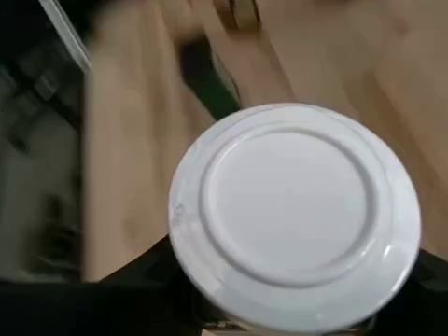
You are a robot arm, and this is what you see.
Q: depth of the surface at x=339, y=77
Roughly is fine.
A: Roughly 12 inches.
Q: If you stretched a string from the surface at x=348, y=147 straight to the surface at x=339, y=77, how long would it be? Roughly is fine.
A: Roughly 10 inches in a straight line.
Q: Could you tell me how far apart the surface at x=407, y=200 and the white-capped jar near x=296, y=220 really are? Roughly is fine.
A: approx 1 inch
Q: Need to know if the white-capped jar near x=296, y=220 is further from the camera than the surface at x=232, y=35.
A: nope
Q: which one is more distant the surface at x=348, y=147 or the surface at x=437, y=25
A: The surface at x=437, y=25 is the more distant one.
